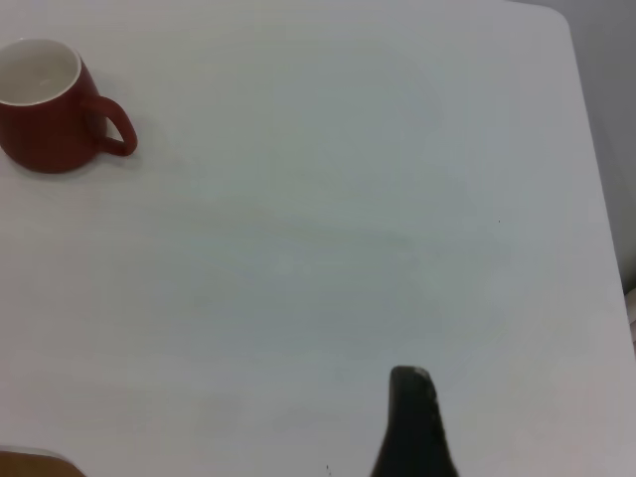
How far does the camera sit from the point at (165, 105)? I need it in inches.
Approx. 23.8 in.
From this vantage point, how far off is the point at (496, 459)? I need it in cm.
Approx. 45.6 cm.
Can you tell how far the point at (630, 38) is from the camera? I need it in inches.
Approx. 27.8 in.
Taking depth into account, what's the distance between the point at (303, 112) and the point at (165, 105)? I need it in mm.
Approx. 138 mm.
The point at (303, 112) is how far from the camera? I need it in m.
Approx. 0.616 m.
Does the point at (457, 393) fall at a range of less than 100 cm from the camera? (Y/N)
Y.
